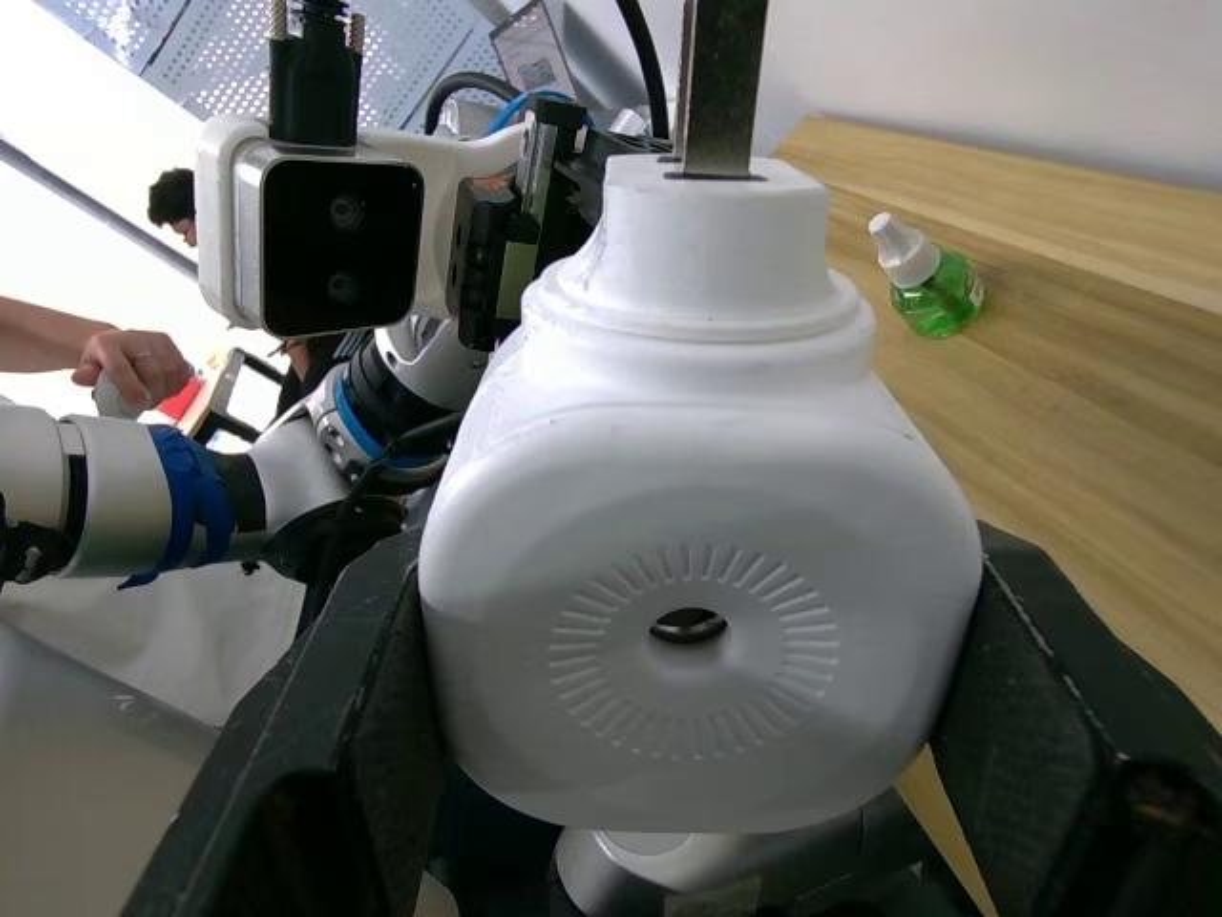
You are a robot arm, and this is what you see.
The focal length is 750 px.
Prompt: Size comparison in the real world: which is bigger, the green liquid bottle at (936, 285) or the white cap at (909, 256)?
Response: the green liquid bottle

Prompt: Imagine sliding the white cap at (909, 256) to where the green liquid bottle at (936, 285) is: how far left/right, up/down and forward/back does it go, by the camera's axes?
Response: right by 18 millimeters, down by 13 millimeters, forward by 8 millimeters

